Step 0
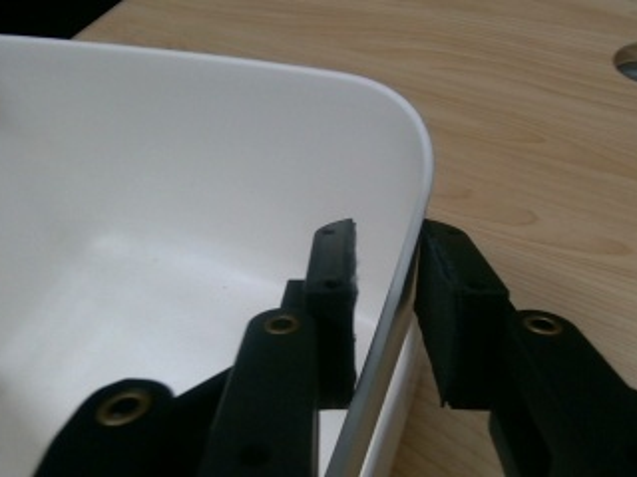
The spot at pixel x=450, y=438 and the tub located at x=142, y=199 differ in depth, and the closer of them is the spot at pixel x=450, y=438.
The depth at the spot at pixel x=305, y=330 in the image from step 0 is 2.7 in.
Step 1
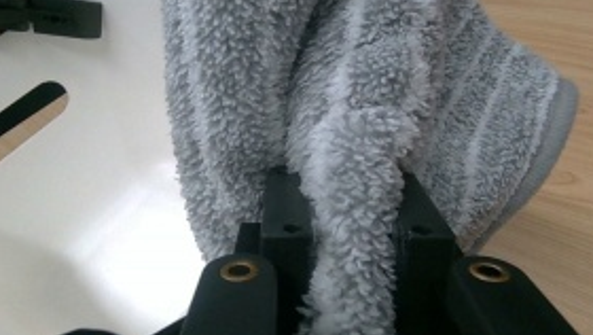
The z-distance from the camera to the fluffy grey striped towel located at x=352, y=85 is 3.8 in.
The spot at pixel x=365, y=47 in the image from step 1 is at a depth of 3.9 in.
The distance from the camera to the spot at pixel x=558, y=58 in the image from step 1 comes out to 14.2 in.
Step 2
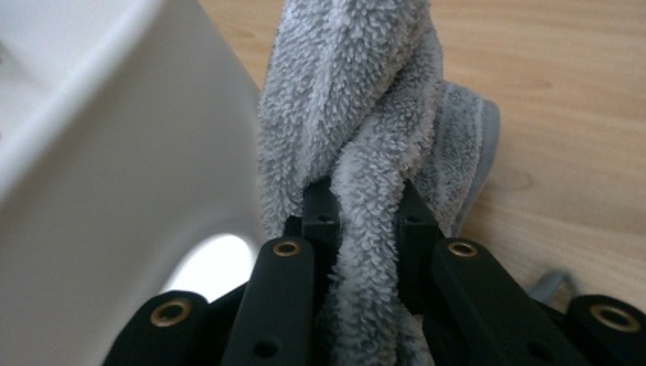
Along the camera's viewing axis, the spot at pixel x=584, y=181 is 6.1 in out.
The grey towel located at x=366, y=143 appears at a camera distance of 3.5 in.
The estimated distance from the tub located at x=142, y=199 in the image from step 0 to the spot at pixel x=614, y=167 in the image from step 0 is 11.1 in.
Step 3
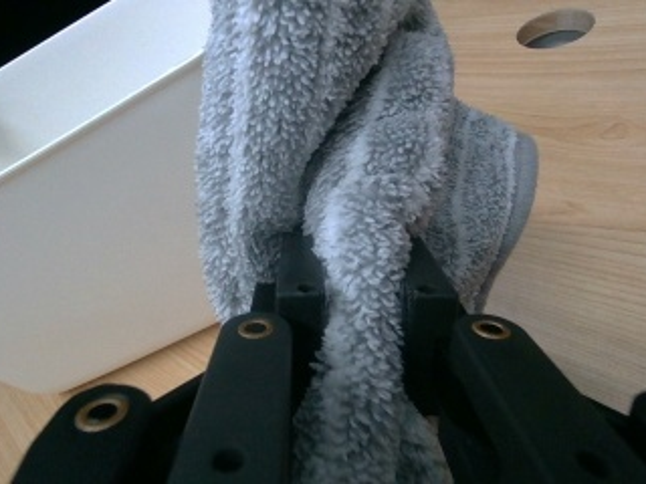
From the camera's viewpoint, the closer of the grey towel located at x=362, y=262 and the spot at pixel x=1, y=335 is the grey towel located at x=362, y=262.
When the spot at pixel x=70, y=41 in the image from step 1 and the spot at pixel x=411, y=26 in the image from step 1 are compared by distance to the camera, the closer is the spot at pixel x=411, y=26 in the image from step 1.
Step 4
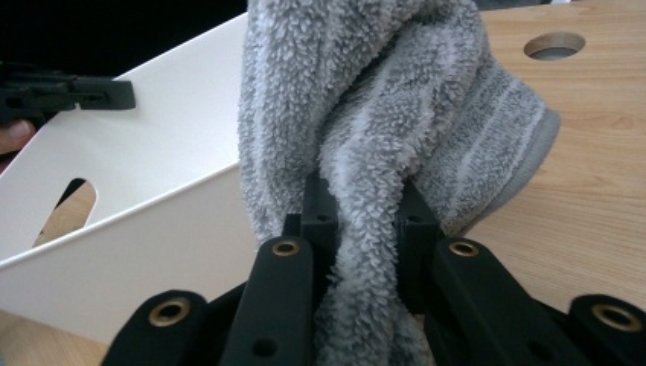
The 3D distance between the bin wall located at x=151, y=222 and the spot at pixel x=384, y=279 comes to 5.1 in.
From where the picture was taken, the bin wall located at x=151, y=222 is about 6.4 in away.
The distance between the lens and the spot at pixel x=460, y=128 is 4.0 in.
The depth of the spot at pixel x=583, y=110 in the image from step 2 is 6.8 in.
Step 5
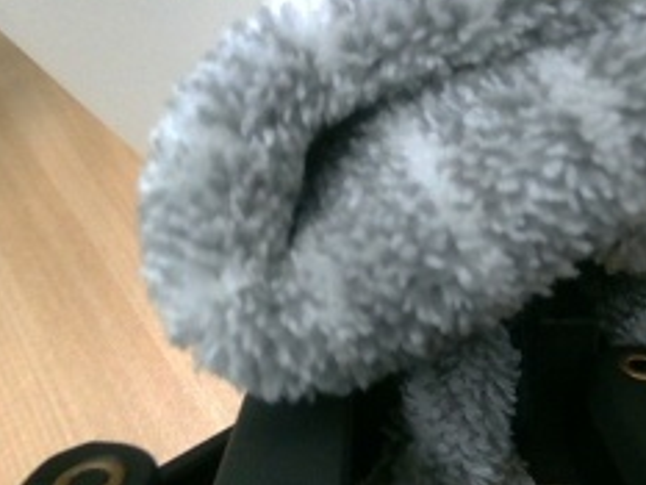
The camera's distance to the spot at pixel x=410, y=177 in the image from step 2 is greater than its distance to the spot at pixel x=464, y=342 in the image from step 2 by 1.3 in.
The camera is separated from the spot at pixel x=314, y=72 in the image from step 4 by 3.2 in.
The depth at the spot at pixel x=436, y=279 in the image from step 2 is 2.8 in.
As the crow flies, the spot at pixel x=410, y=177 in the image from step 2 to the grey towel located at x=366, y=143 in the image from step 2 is 0.7 in.
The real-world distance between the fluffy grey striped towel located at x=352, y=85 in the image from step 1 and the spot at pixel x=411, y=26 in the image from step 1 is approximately 0.8 in.
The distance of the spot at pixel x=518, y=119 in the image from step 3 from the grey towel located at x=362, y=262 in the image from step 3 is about 9.7 in.
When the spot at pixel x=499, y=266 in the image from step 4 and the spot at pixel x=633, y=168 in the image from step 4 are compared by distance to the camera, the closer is the spot at pixel x=499, y=266 in the image from step 4.
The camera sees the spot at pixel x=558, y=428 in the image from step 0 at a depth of 2.0 in.
